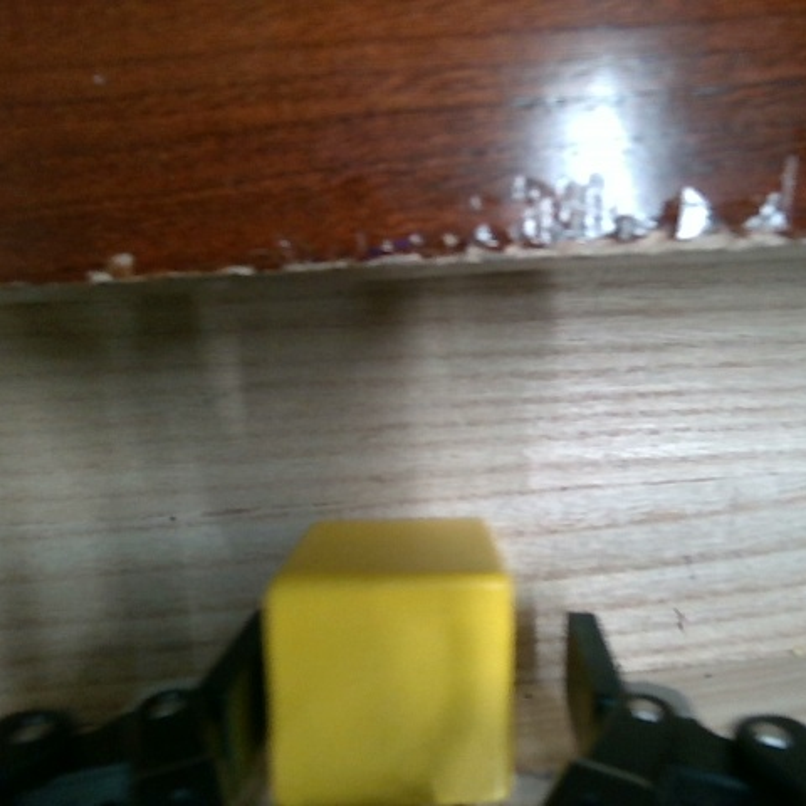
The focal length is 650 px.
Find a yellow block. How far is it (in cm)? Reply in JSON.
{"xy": [390, 613], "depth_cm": 12.8}
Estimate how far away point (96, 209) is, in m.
0.085
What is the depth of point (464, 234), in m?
0.089
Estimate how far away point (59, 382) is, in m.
0.165
